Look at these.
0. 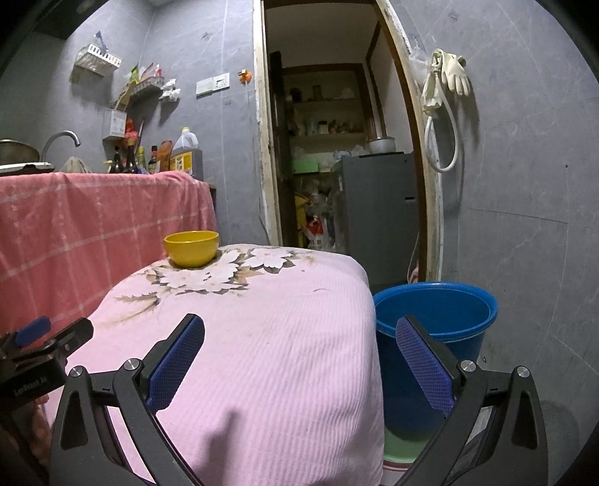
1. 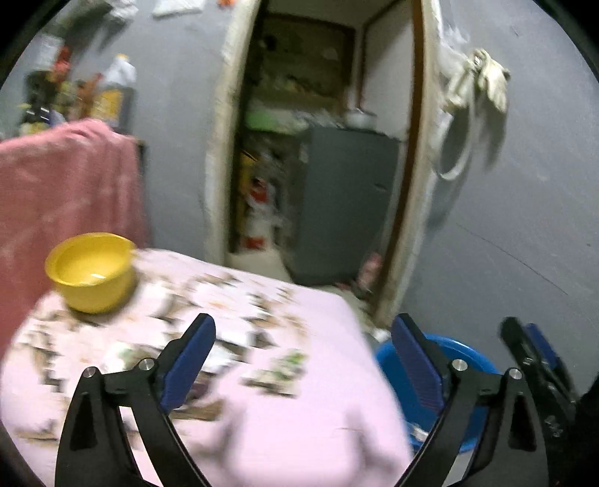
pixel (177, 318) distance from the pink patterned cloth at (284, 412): 6.4 inches.
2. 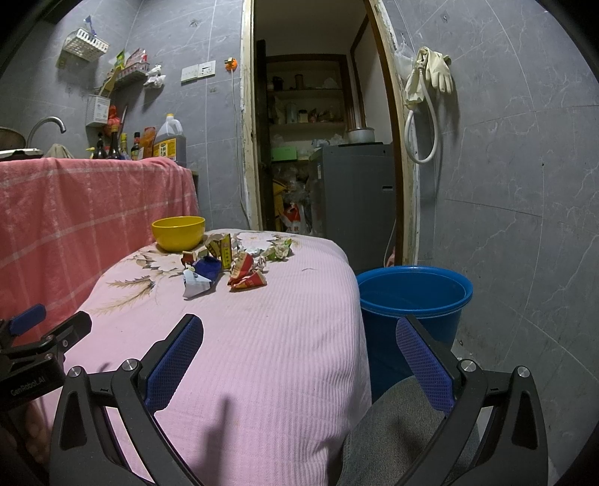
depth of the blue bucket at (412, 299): 21.0 inches.
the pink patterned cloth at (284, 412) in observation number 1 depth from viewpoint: 6.6 inches.
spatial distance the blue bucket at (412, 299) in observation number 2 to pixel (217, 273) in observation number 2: 18.6 inches.
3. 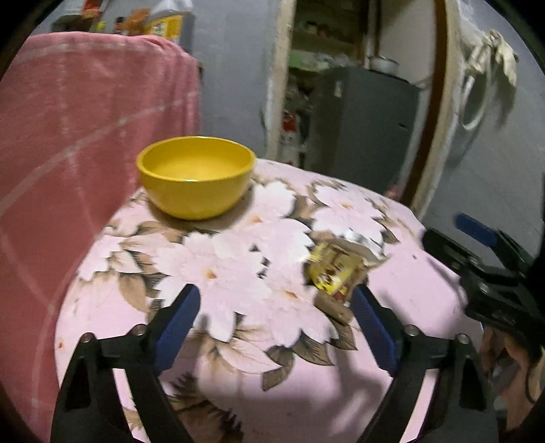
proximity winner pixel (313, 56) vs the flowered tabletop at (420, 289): The flowered tabletop at (420, 289).
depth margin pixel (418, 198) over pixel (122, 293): 26.4 inches.
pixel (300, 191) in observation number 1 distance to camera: 43.6 inches.
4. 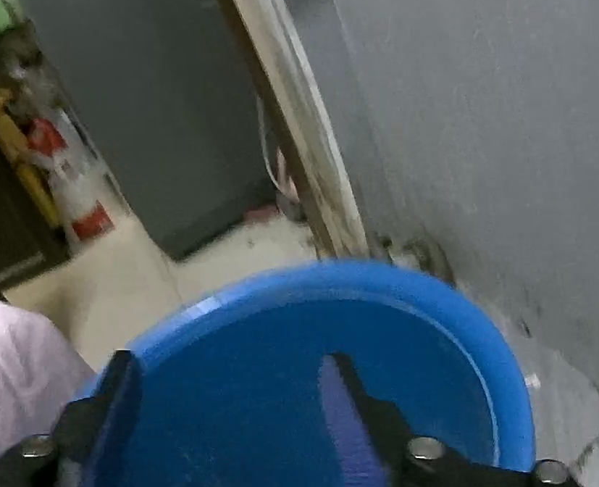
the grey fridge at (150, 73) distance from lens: 36.7 inches.
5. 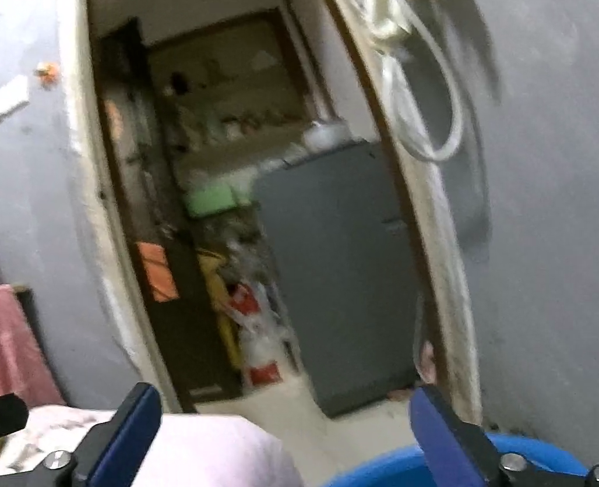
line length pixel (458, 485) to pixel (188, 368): 63.4 inches.
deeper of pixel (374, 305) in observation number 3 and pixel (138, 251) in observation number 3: Pixel (138, 251) in observation number 3.
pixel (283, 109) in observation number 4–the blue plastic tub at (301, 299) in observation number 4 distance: 21.9 inches.
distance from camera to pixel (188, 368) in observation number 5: 59.0 inches.
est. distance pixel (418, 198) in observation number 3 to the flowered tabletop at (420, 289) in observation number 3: 32.6 inches.
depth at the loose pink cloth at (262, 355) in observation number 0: 7.5 inches.
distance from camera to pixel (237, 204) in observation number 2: 36.4 inches.
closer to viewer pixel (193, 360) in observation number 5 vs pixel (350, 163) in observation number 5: Pixel (350, 163) in observation number 5.
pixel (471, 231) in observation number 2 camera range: 27.0 inches.
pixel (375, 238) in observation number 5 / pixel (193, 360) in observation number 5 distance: 38.4 inches.
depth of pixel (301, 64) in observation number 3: 53.5 inches.
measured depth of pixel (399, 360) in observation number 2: 14.2 inches.
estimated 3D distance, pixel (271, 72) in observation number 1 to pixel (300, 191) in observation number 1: 48.8 inches.
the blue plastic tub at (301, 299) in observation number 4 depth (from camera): 11.3 inches.
